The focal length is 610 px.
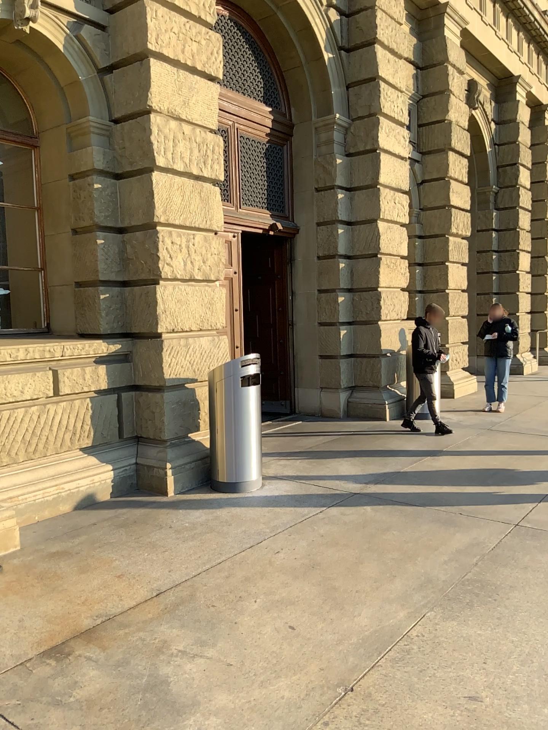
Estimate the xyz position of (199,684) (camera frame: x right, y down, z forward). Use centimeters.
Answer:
(-32, 145, 269)

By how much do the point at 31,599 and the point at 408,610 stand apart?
2.16 m

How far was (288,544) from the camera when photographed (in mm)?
4266

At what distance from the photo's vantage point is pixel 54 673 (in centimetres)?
281

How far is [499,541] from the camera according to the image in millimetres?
4176

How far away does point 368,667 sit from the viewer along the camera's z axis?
2.79 metres

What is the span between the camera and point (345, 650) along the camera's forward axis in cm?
292

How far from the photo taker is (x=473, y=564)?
3.84m

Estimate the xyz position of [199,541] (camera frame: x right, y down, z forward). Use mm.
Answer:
(-527, 1334, 4371)

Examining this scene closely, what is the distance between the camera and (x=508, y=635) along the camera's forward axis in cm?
303

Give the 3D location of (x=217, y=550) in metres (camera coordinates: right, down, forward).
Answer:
(-0.39, 1.34, 4.20)

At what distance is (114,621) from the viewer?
324cm

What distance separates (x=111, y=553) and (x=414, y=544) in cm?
209

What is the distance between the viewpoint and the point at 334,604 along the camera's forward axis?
3.38 meters
